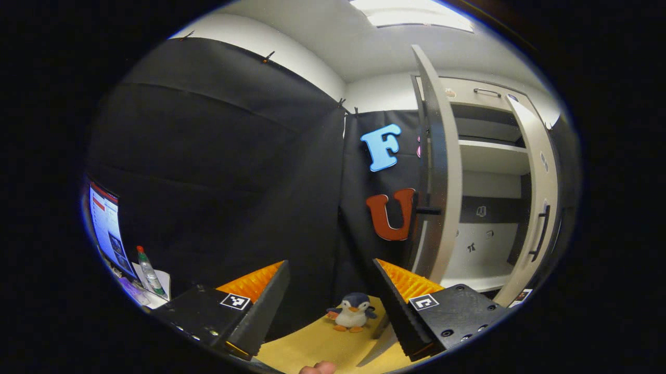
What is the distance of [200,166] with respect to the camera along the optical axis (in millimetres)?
413

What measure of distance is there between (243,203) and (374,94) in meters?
1.774

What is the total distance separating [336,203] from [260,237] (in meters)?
0.560

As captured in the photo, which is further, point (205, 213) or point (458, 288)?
point (205, 213)

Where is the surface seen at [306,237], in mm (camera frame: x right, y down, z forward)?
(-156, 279, 843)

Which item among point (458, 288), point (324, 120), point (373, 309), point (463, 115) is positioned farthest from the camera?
point (324, 120)

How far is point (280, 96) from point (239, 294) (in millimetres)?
822

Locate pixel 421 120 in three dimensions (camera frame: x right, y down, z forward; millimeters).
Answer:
(233, -219, 384)

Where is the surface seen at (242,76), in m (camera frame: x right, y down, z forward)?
(-0.377, -0.522, 0.438)

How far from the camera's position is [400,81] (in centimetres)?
140.0

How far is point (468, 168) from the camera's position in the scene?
0.471 metres

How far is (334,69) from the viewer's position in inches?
59.46

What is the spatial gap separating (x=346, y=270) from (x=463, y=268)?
0.776 m

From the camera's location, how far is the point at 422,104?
38.4 cm

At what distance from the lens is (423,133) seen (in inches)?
14.81

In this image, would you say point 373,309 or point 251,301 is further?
point 373,309

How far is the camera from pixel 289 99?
0.681 metres

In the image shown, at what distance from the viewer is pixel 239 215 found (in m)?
0.550

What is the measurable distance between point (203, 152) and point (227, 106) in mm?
211

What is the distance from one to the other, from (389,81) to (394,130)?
1.100 meters

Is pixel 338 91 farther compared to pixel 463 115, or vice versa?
pixel 338 91

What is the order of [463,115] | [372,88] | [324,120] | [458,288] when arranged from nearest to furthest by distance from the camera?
[458,288]
[463,115]
[324,120]
[372,88]

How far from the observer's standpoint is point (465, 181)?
490 millimetres
